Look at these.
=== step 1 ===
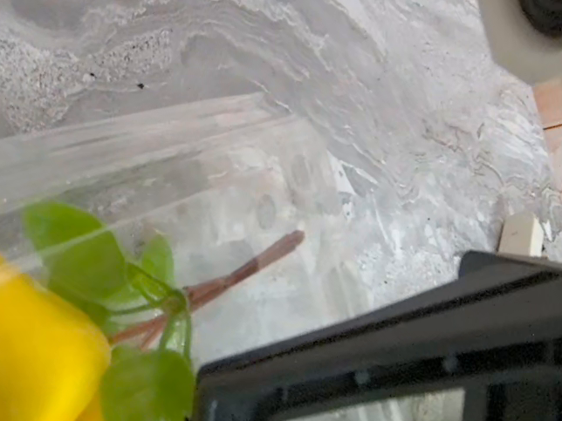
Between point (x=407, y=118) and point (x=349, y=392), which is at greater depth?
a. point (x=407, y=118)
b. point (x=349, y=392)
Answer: a
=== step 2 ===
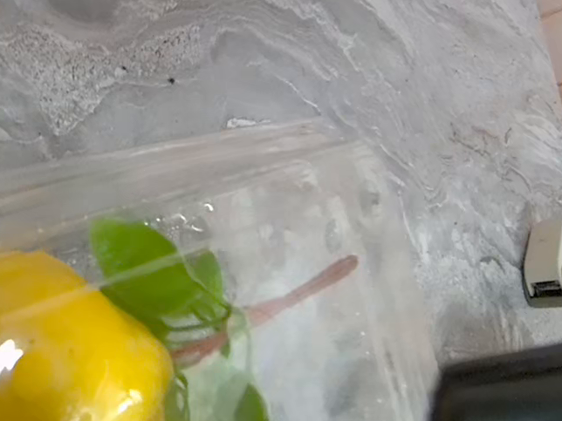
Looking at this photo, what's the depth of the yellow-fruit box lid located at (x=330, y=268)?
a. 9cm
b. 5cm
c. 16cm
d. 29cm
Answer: d
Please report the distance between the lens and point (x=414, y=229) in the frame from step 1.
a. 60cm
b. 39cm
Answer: b
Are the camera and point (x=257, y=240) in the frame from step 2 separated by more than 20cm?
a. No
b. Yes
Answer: b
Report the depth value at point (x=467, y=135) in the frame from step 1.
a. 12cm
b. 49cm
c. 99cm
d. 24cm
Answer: b
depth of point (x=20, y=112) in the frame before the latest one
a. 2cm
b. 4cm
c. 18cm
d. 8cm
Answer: c
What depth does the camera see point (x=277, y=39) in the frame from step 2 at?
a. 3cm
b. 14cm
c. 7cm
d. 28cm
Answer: d
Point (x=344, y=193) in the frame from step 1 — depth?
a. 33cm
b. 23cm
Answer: a
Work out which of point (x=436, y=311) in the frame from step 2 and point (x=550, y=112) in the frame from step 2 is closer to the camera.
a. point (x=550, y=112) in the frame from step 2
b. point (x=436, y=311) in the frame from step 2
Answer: b
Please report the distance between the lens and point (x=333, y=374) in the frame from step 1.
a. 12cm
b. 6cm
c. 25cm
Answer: a
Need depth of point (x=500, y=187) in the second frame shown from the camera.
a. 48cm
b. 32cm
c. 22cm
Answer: a
